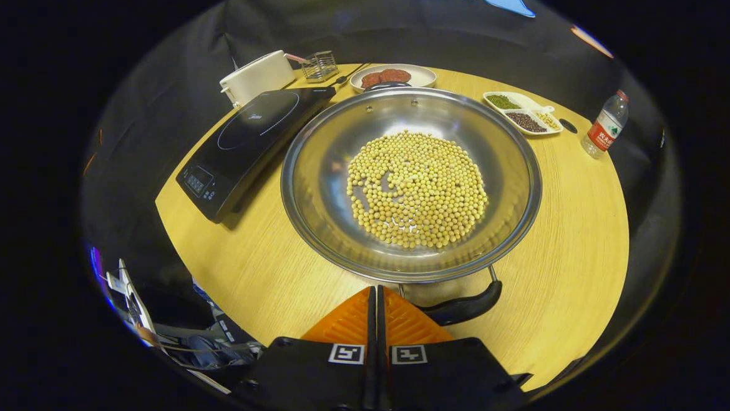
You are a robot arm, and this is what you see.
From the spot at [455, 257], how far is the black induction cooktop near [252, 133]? It comes to 14.1 in.
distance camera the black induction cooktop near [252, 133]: Roughly 11.2 in.
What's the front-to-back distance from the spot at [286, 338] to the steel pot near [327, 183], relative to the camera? Something like 6.4 in.
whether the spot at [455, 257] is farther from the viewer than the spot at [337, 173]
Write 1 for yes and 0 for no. 0
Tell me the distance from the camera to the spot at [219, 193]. About 8.8 in.
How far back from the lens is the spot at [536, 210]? Looks like 4.9 in.
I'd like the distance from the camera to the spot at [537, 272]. Looks like 5.9 in.
